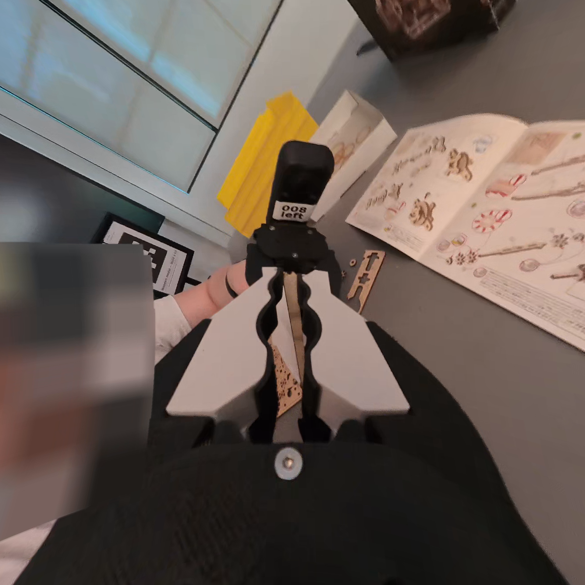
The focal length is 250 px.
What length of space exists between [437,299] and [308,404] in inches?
7.65

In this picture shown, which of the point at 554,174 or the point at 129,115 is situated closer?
the point at 554,174

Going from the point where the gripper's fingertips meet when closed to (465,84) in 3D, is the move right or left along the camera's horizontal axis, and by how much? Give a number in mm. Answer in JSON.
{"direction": "right", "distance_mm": 200}

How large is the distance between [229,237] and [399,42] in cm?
280.3

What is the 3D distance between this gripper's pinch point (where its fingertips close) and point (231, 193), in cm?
64.5

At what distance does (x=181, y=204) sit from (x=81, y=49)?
1.313 m

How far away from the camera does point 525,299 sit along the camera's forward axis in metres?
0.172

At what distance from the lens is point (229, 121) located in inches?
96.06

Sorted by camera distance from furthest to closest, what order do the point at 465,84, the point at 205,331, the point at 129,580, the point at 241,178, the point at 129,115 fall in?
1. the point at 129,115
2. the point at 241,178
3. the point at 465,84
4. the point at 205,331
5. the point at 129,580

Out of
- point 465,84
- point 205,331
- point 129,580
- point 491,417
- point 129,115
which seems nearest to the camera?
point 129,580

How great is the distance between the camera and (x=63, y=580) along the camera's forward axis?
37 millimetres

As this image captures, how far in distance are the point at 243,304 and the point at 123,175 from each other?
3.024 metres

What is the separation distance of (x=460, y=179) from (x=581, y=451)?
218mm

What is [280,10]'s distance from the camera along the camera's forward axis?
2.129m

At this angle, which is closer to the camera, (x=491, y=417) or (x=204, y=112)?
(x=491, y=417)

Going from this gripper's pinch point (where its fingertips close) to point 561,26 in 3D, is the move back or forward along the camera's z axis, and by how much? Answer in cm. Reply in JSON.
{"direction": "forward", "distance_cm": 6.8}

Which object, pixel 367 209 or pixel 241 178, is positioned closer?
pixel 367 209

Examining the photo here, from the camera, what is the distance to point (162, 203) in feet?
8.527

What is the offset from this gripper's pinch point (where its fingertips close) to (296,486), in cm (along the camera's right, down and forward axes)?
(0.2, 5.0, -10.6)

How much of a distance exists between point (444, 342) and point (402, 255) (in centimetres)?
10.4

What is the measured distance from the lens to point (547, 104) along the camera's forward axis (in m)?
0.207

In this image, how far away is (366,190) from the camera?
354 mm

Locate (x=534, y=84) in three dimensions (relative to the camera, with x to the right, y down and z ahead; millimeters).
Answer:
(218, -188, 221)

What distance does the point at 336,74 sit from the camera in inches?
23.41

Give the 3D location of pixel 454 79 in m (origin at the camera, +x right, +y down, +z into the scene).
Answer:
(0.197, -0.260, 0.299)

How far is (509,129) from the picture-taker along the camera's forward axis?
0.710 ft

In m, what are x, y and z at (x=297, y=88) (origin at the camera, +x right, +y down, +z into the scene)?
(0.050, -2.032, 2.448)
